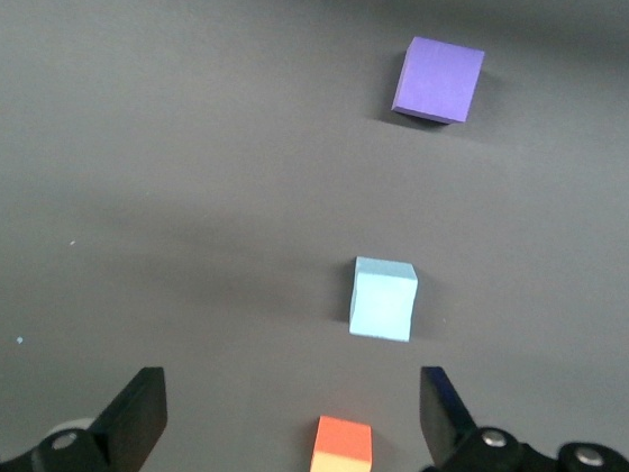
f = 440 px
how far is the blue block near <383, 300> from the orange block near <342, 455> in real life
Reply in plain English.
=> About 7.2 in, straight-line.
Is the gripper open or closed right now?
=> The gripper is open, with its two fingers spread apart.
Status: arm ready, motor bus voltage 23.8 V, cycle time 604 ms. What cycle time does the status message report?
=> 604 ms
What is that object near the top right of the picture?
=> It is a purple block.
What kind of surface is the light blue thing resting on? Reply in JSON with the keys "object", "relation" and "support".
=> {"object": "light blue block", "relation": "on", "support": "grey surface"}
